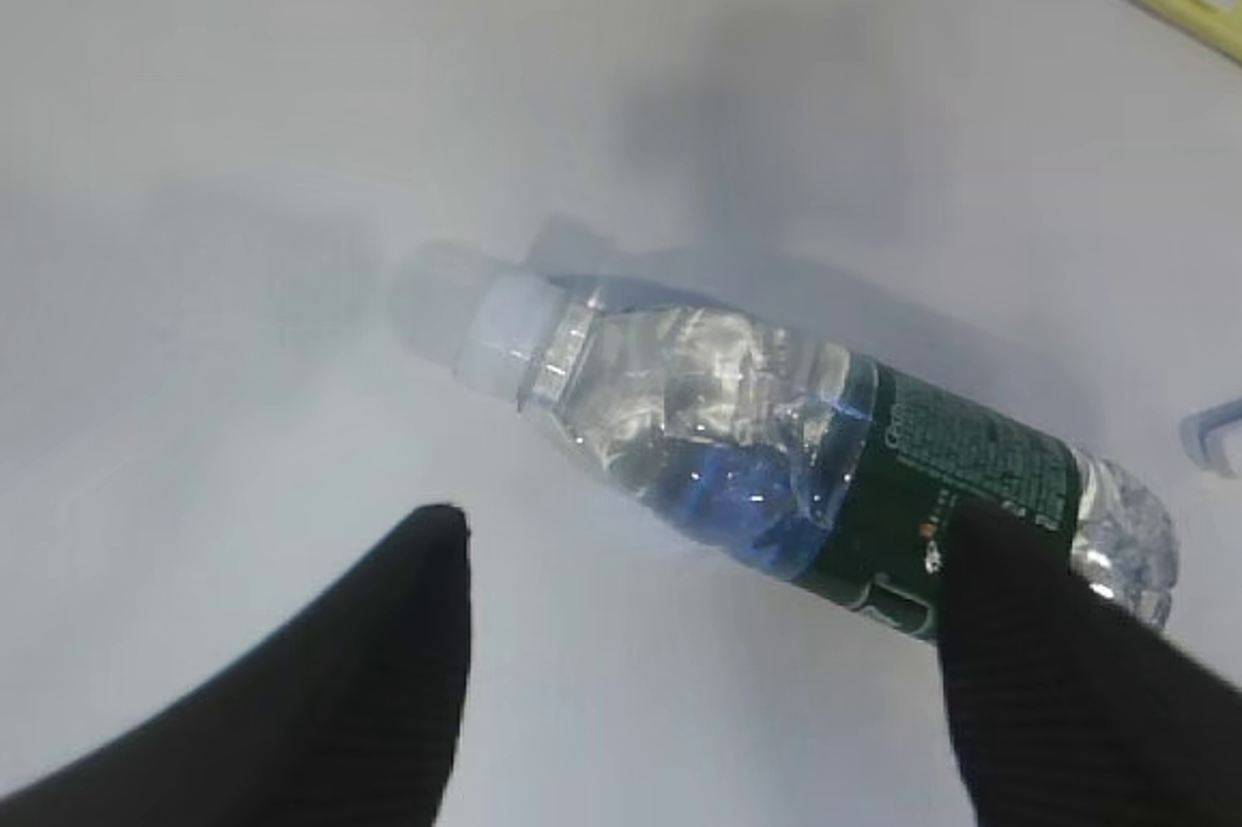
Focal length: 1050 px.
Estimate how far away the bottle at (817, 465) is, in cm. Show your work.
Actual span ≈ 21.1 cm
Opposite edges: (398, 289), (1167, 613)
Span in the image = √((1167 - 398)² + (613 - 289)²) = 834 px
Depth = focal length × actual span / span in the image = 1050 × 21.1 / 834 = 26.6 cm
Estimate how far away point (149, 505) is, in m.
0.279
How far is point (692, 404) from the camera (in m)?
0.250
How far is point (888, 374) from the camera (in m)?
0.261
